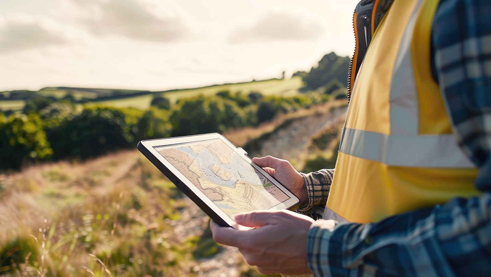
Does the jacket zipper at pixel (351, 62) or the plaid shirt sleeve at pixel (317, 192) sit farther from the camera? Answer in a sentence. Of the jacket zipper at pixel (351, 62) and the plaid shirt sleeve at pixel (317, 192), the camera is farther from the plaid shirt sleeve.
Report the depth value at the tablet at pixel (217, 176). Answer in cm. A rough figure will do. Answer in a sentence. From where the picture was taken, the tablet at pixel (217, 176) is about 55 centimeters away.
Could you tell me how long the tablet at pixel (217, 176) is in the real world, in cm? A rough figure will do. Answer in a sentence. A ruler laid along the tablet at pixel (217, 176) would read about 28 centimeters.
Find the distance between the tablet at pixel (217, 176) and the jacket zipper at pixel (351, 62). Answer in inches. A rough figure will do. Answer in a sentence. The tablet at pixel (217, 176) and the jacket zipper at pixel (351, 62) are 11 inches apart.
